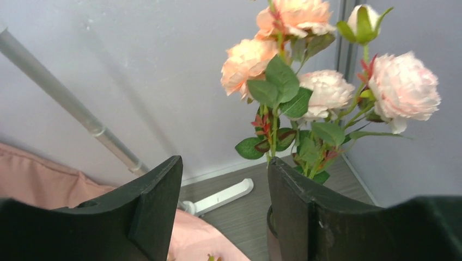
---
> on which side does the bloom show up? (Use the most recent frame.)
right
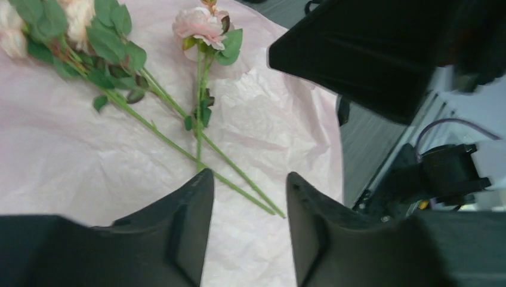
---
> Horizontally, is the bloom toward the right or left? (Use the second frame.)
left
